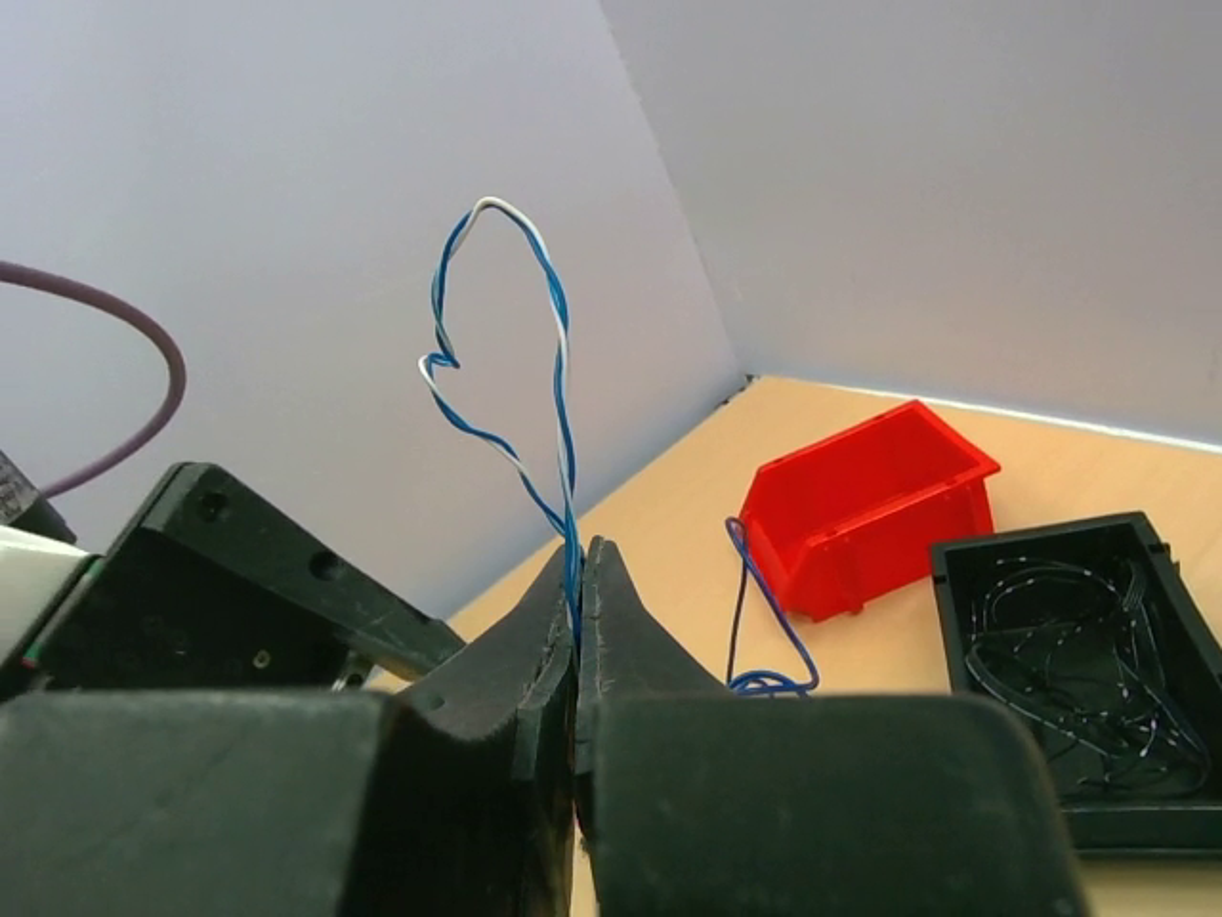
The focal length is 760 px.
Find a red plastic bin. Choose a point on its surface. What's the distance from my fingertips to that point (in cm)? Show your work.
Where the fingertips would meet: at (588, 561), depth ~ 14.9 cm
Red plastic bin: at (837, 505), depth ~ 63.2 cm
Forward = object depth - fingertip depth = 63.2 - 14.9 = 48.3 cm
Right of the fingertips ~ 19.2 cm
Down from the fingertips ~ 1.5 cm
Distance = sqrt(forward**2 + right**2 + down**2) = sqrt(48.3**2 + 19.2**2 + 1.5**2) = 52.0 cm
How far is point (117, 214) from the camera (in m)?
0.590
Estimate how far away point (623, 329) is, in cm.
86.3
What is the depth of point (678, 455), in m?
0.847
